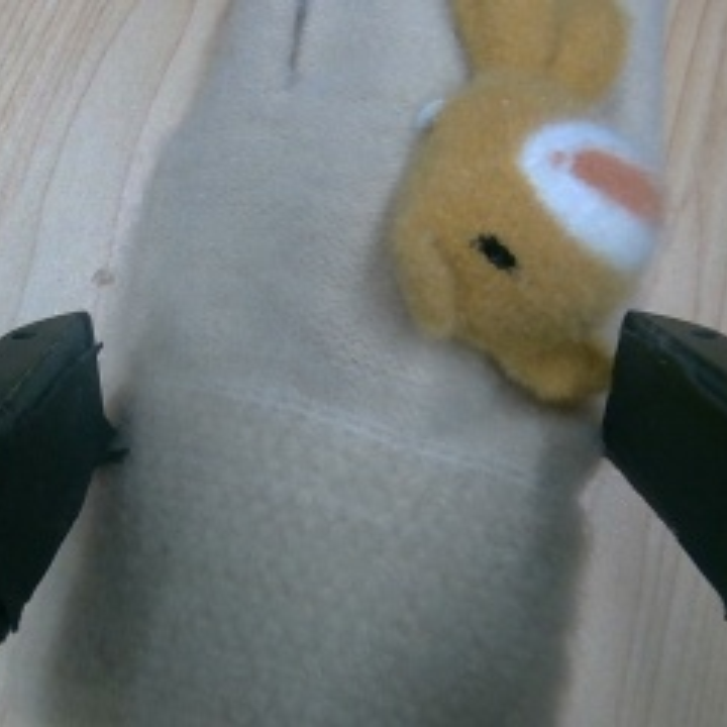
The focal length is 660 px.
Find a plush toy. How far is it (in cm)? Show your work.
Pixel: (528, 201)
Endpoints: (416, 155), (655, 223)
Apparent size = sqrt((655 - 416)^2 + (223 - 155)^2) = 248 px
Actual size: about 3.2 cm
Distance = focal length * actual size / apparent size = 660 * 3.2 / 248 = 8.5 cm
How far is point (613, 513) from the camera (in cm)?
12.6
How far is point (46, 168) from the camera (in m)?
0.142
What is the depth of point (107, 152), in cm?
14.3
